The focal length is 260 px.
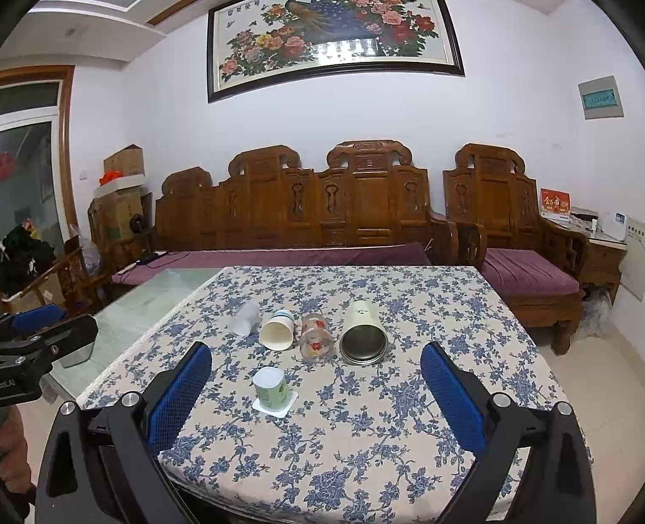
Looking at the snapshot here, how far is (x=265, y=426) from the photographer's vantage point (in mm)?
336

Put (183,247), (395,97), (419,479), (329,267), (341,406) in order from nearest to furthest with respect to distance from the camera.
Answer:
(419,479) → (341,406) → (329,267) → (395,97) → (183,247)

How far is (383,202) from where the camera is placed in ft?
4.941

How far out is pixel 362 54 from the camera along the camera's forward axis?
128.5cm

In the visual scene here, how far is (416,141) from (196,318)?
59.60 inches

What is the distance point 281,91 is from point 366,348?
1.701 meters

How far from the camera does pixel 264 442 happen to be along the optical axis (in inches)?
12.06

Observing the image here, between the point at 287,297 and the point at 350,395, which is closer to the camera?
the point at 350,395

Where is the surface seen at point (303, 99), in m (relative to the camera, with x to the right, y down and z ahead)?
(-0.119, -1.079, 1.472)

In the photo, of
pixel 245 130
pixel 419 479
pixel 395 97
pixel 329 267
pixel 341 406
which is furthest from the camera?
pixel 245 130

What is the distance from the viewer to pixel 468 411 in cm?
6.6

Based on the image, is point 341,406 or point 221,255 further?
point 221,255

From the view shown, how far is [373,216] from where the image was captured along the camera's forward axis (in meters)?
1.529

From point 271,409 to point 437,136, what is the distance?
5.422ft

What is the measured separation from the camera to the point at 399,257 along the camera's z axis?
4.332 ft

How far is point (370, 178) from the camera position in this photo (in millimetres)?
1505

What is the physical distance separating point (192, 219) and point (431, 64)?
205.8cm

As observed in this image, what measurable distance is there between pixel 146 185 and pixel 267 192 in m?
1.300

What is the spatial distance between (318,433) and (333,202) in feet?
4.587

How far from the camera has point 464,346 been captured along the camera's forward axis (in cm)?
46.6

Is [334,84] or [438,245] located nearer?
[438,245]

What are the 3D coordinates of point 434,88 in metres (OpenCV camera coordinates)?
(0.719, -1.119, 1.274)

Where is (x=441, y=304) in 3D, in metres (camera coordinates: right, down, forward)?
(0.319, 0.111, 0.634)
